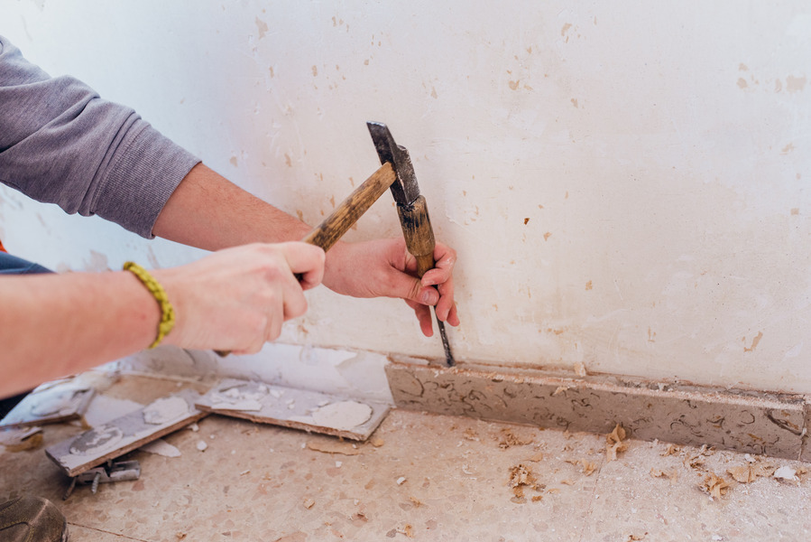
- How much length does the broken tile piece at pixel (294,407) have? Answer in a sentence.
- It's about 9.7 in long.
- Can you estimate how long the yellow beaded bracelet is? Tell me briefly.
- 2.4 in, roughly.
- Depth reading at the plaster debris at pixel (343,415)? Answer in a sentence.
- I'd estimate 41.5 in.
